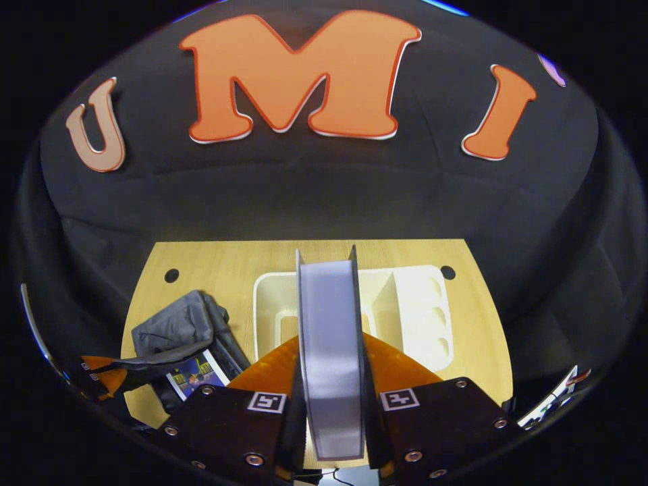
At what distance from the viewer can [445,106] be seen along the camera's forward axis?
25.3 cm

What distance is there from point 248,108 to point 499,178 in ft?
1.897

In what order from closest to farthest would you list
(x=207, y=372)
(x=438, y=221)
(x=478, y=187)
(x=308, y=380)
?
(x=308, y=380) < (x=207, y=372) < (x=478, y=187) < (x=438, y=221)

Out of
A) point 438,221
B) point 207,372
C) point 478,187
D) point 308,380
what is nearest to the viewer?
point 308,380

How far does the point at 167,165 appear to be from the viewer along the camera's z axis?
1.100 feet

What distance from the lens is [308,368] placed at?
0.318 ft

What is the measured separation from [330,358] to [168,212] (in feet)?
1.985

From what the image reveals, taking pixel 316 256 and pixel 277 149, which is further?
pixel 316 256

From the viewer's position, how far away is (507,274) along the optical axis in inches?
28.29

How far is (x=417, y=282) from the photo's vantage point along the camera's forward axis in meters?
0.360

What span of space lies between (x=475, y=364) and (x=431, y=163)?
56.0 cm

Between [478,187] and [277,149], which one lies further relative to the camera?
[478,187]

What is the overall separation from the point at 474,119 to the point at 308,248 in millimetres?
567

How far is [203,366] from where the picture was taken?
0.346 meters

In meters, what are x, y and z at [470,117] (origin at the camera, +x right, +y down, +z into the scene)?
(0.268, -0.266, 0.261)

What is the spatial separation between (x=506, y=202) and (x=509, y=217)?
8.9cm

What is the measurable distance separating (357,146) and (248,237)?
16.79 inches

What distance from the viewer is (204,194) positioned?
0.433m

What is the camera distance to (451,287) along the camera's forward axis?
0.530m

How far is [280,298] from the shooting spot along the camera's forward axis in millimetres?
429

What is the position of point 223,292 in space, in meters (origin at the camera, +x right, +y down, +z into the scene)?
(-0.271, 0.149, 0.518)

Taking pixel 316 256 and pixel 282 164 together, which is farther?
pixel 316 256

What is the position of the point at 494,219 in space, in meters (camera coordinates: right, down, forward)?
(0.550, -0.090, 0.532)
